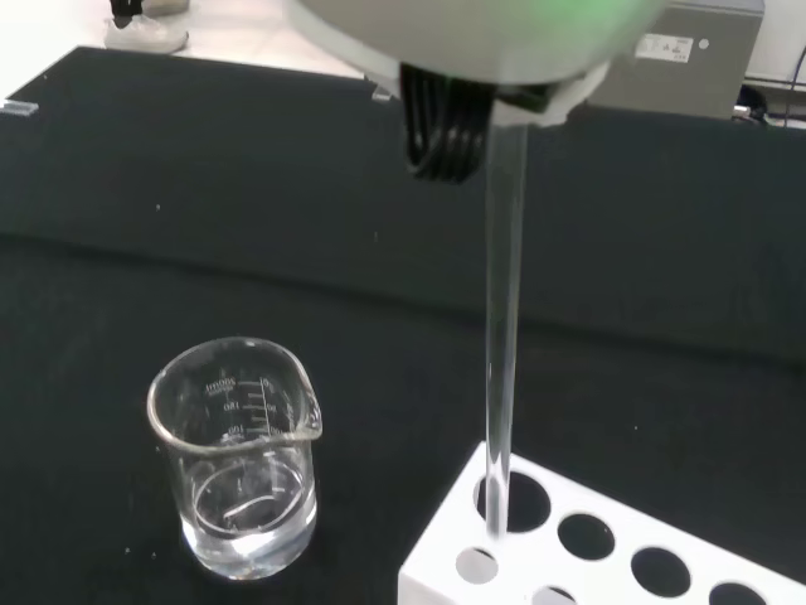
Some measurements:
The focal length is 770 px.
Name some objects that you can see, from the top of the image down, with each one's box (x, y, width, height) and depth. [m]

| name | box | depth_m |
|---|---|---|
| gray box | [591, 0, 173, 118] | 2.012 |
| white shoe | [105, 15, 84, 39] | 2.513 |
| glass beaker | [147, 337, 174, 243] | 0.385 |
| white test tube rack | [398, 444, 408, 161] | 0.284 |

